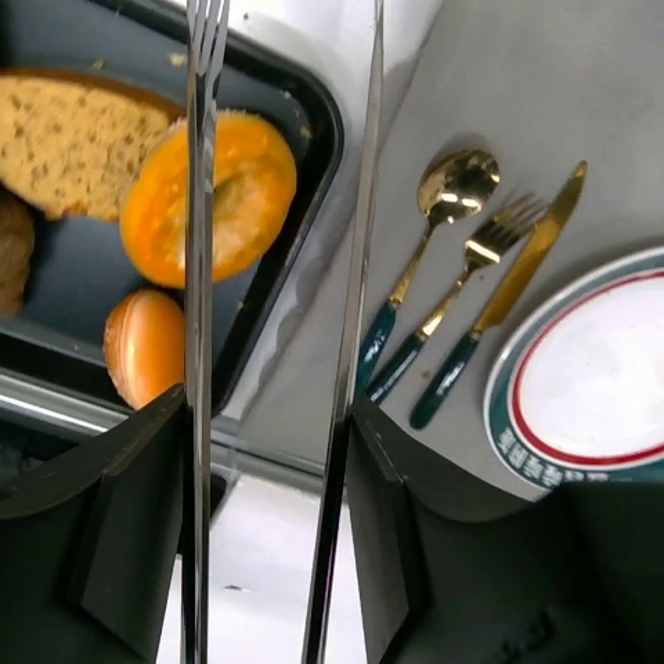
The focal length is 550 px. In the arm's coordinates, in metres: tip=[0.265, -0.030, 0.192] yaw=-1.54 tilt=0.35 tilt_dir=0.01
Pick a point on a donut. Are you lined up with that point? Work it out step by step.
Donut: pixel (256, 176)
Where the gripper would land: (277, 216)
Gap right in the picture ≈ -0.009 m
Gap up in the picture ≈ 0.022 m
Picture right, in the arm's axes = (cos(yaw), sin(yaw)) = (cos(-1.54), sin(-1.54)) = (0.031, -1.000)
Picture up, in the arm's axes = (-sin(yaw), cos(yaw)) = (1.000, 0.031)
Move = gap right × picture right + gap up × picture up = -0.009 × (0.031, -1.000) + 0.022 × (1.000, 0.031) = (0.022, 0.010) m
New position = tip + move = (0.265, -0.030) + (0.022, 0.010) = (0.287, -0.020) m
Distance to move = √(0.022² + 0.010²) = 0.024 m
Lined up (within 0.02 m)? 0.024 ≥ 0.02, so no
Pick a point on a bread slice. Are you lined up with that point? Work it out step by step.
Bread slice: pixel (69, 137)
Where the gripper would land: (277, 216)
Gap right in the picture ≈ -0.104 m
Gap up in the picture ≈ 0.038 m
Picture right, in the arm's axes = (cos(yaw), sin(yaw)) = (cos(-1.54), sin(-1.54)) = (0.031, -1.000)
Picture up, in the arm's axes = (-sin(yaw), cos(yaw)) = (1.000, 0.031)
Move = gap right × picture right + gap up × picture up = -0.104 × (0.031, -1.000) + 0.038 × (1.000, 0.031) = (0.035, 0.105) m
New position = tip + move = (0.265, -0.030) + (0.035, 0.105) = (0.300, 0.075) m
Distance to move = √(0.035² + 0.105²) = 0.111 m
Lined up (within 0.02 m)? 0.111 ≥ 0.02, so no
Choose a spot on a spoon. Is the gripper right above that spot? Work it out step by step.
Spoon: pixel (459, 180)
Where the gripper would land: (277, 216)
Gap right in the picture ≈ 0.096 m
Gap up in the picture ≈ 0.016 m
Picture right, in the arm's axes = (cos(yaw), sin(yaw)) = (cos(-1.54), sin(-1.54)) = (0.031, -1.000)
Picture up, in the arm's axes = (-sin(yaw), cos(yaw)) = (1.000, 0.031)
Move = gap right × picture right + gap up × picture up = 0.096 × (0.031, -1.000) + 0.016 × (1.000, 0.031) = (0.019, -0.096) m
New position = tip + move = (0.265, -0.030) + (0.019, -0.096) = (0.284, -0.126) m
Distance to move = √(0.019² + (-0.096)²) = 0.098 m
Lined up (within 0.02 m)? 0.098 ≥ 0.02, so no
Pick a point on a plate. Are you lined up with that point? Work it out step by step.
Plate: pixel (610, 386)
Where the gripper would land: (277, 216)
Gap right in the picture ≈ 0.223 m
Gap up in the picture ≈ -0.123 m
Picture right, in the arm's axes = (cos(yaw), sin(yaw)) = (cos(-1.54), sin(-1.54)) = (0.031, -1.000)
Picture up, in the arm's axes = (-sin(yaw), cos(yaw)) = (1.000, 0.031)
Move = gap right × picture right + gap up × picture up = 0.223 × (0.031, -1.000) + (-0.123) × (1.000, 0.031) = (-0.116, -0.227) m
New position = tip + move = (0.265, -0.030) + (-0.116, -0.227) = (0.149, -0.257) m
Distance to move = √((-0.116)² + (-0.227)²) = 0.255 m
Lined up (within 0.02 m)? 0.255 ≥ 0.02, so no
